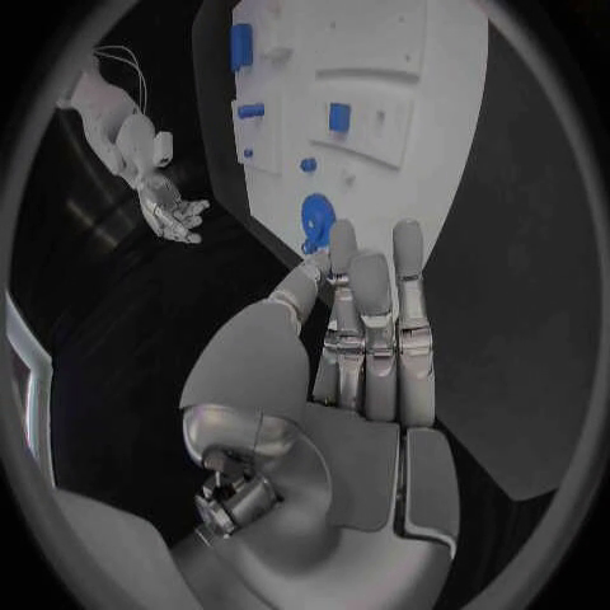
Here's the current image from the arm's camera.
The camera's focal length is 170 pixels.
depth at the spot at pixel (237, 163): 14 in
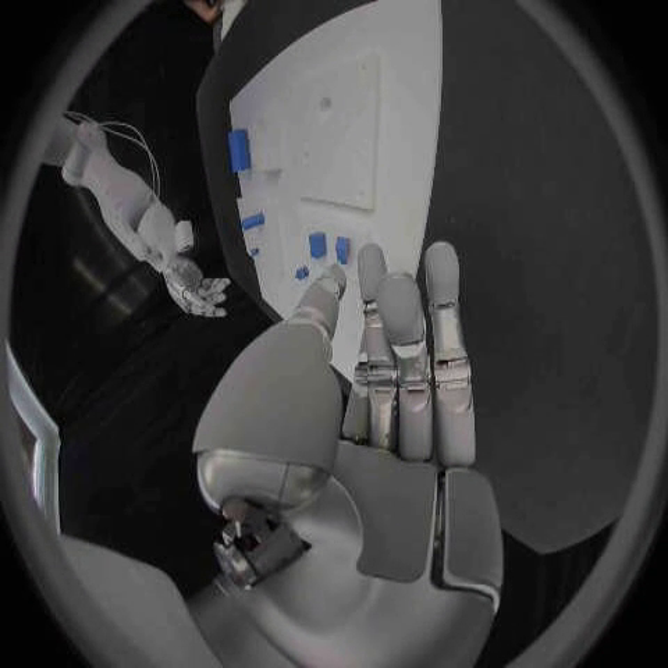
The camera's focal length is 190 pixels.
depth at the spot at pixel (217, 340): 43 in
